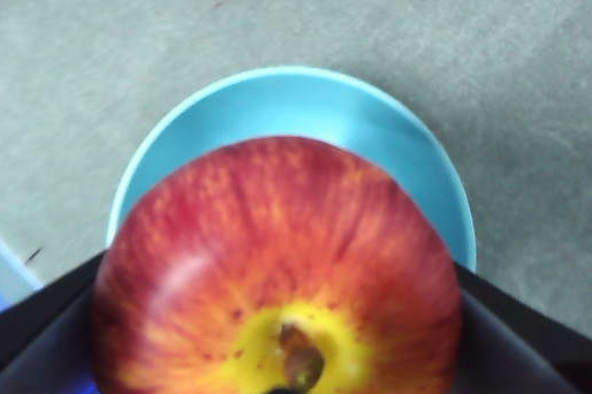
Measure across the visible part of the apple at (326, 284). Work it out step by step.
True size ~ 6.5 cm
Edge pixels: (96, 284), (457, 284)
Size in pixels = 457 - 96 = 361 px
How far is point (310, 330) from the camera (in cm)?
8.3
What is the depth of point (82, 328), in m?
0.098
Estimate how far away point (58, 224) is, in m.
0.234
